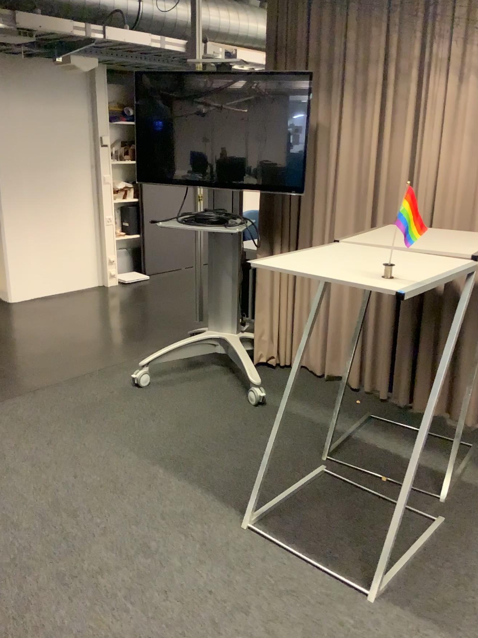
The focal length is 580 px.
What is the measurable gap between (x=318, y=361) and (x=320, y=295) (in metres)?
0.45

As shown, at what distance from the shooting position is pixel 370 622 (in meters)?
1.91

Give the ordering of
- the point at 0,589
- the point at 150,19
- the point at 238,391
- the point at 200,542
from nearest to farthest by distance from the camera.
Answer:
1. the point at 0,589
2. the point at 200,542
3. the point at 238,391
4. the point at 150,19

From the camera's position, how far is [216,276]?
3860 millimetres

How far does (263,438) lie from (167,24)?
3.03m

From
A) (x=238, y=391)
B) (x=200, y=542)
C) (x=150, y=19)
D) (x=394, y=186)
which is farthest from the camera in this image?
(x=150, y=19)

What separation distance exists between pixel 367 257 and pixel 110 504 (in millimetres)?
1481

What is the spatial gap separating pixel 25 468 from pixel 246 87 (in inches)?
92.3

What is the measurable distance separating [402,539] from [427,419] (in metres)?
0.58

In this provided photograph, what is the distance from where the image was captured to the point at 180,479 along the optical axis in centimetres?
268

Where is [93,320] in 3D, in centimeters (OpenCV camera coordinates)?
(-124, 1, 494)

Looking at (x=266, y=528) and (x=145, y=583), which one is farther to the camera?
(x=266, y=528)

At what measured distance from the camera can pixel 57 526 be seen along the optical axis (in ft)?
7.67

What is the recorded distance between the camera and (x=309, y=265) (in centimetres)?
200

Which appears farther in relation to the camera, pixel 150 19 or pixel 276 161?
pixel 150 19

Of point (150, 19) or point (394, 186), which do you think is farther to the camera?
point (150, 19)

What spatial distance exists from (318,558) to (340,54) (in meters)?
2.62

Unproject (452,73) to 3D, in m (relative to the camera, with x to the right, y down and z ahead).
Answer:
(1.05, -1.21, 2.86)

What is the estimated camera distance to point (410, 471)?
6.60 feet

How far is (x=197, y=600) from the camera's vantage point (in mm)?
1983

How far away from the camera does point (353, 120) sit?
3.30 metres

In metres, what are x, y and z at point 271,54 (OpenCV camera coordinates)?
(0.21, -1.66, 3.65)

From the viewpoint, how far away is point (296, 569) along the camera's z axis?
213 centimetres
